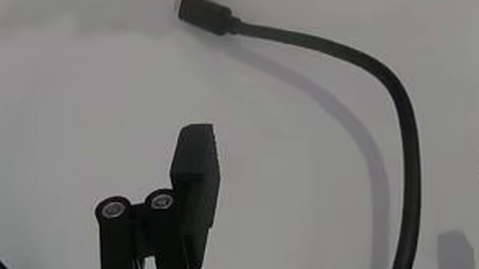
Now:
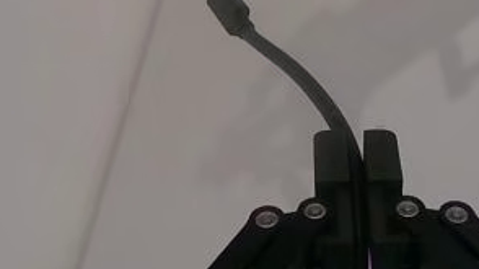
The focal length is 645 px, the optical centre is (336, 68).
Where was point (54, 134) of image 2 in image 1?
out of view
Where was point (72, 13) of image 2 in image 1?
out of view
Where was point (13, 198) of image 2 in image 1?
out of view
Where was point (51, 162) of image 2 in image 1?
out of view
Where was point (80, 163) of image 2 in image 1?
out of view
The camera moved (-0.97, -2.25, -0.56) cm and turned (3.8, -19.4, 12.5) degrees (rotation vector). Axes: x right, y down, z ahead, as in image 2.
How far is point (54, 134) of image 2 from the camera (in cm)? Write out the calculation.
Same point in image 1: out of view, so can't triangulate
Estimated depth ≈ 53.3 cm
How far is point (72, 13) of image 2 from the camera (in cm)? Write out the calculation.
Same point in image 1: out of view, so can't triangulate
Estimated depth ≈ 58.5 cm
